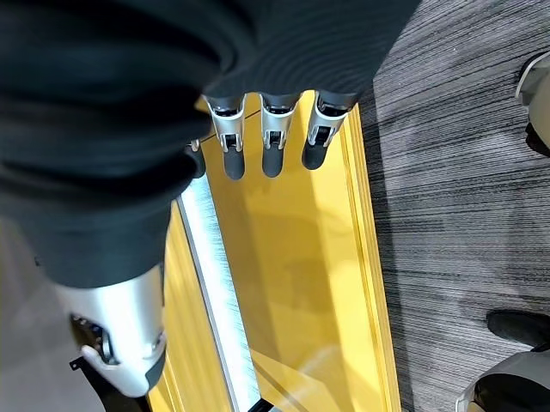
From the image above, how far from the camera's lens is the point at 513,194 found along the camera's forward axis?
1.521ft

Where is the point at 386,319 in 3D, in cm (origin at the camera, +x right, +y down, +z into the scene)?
(22.3, 18.1, 48.8)

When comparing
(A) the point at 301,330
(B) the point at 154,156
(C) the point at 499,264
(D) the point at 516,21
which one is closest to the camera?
(B) the point at 154,156

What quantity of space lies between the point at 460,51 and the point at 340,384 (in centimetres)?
67.0

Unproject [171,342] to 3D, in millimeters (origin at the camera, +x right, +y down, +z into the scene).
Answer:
(-73, 100, 219)

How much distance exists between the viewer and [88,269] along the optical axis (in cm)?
7.6

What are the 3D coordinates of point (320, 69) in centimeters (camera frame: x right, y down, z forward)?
(1.5, -3.8, 6.9)

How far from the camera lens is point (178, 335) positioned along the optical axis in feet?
0.732

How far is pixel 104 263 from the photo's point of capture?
7.6 cm

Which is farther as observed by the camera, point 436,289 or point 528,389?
point 436,289

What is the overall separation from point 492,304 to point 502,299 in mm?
18

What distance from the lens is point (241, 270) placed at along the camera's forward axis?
79.9 centimetres

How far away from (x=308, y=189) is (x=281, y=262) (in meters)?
0.204

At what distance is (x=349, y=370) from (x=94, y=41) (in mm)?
633

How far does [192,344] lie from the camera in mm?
231

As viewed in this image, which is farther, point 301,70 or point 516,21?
point 516,21

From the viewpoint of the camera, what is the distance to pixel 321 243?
513mm

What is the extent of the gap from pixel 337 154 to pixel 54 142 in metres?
0.429

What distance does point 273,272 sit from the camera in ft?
2.183

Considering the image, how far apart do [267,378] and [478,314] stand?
0.592m

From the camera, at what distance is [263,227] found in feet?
2.139

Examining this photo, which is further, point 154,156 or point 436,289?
point 436,289

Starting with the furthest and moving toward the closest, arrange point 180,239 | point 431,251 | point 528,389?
point 431,251, point 528,389, point 180,239
